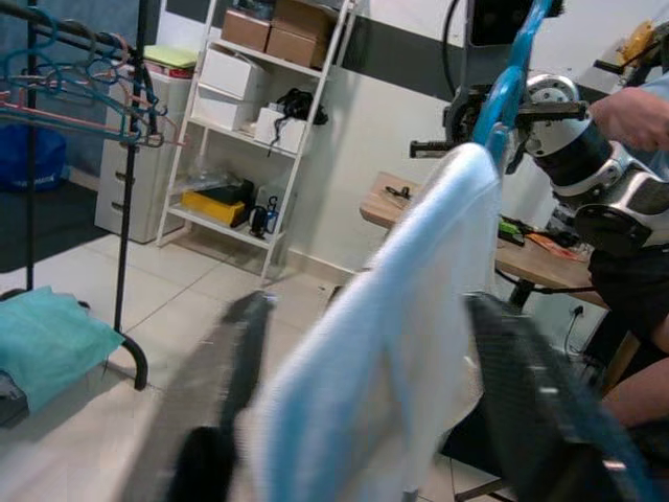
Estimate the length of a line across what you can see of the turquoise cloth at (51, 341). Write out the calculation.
Physical size ≈ 24.0 cm
Edges: (17, 296), (79, 378)
Size in pixels = √((79 − 17)² + (378 − 296)²) = 103 px
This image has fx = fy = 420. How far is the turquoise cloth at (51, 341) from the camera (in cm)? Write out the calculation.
Distance = focal length × physical size ÷ size in pixels = 420 × 24.0 ÷ 103 = 97.9 cm
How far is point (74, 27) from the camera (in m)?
0.792
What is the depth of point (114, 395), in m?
1.077
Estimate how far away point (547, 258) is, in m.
1.099
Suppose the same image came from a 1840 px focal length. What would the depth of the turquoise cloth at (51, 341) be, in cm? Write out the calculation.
Distance = focal length × physical size ÷ size in pixels = 1840 × 24.0 ÷ 103 = 428.7 cm
